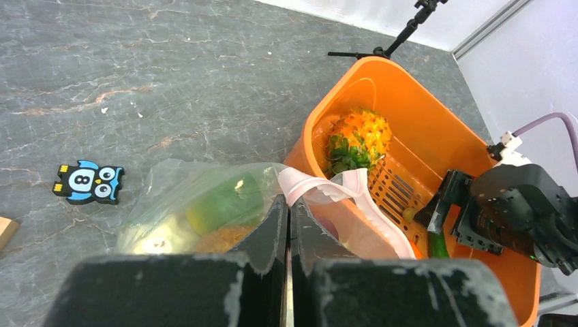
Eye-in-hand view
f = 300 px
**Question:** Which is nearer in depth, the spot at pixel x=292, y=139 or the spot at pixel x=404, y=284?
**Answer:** The spot at pixel x=404, y=284.

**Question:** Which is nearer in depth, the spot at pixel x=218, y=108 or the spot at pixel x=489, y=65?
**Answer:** The spot at pixel x=218, y=108.

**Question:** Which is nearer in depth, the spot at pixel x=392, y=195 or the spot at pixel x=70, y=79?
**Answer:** The spot at pixel x=70, y=79.

